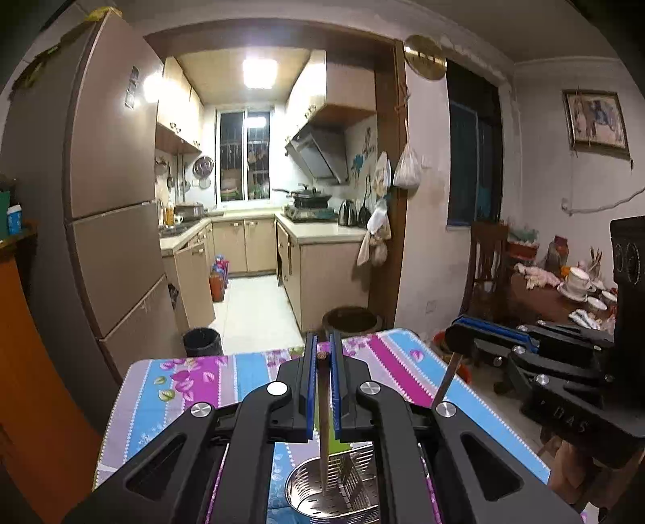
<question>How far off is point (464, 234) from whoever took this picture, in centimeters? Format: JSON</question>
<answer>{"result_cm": 156.9}</answer>
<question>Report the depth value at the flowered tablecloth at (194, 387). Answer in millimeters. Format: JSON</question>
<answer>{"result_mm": 442}</answer>
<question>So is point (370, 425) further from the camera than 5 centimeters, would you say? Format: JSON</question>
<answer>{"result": true}</answer>
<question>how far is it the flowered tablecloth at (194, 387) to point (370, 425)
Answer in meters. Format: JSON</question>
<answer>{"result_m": 0.511}</answer>
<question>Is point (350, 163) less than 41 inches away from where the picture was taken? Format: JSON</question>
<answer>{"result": false}</answer>
